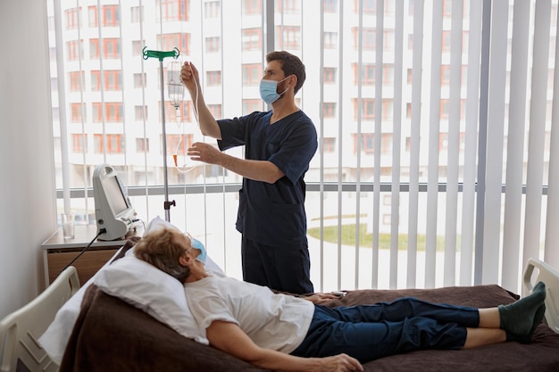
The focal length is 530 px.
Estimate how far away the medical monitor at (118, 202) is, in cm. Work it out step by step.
Edges: (106, 164), (117, 240)
True size ≈ 34.3 cm
Size in the image = sqrt((117 - 106)^2 + (240 - 164)^2) = 77 px
Distance = focal length * true size / size in the image = 530 * 34.3 / 77 = 236.1 cm
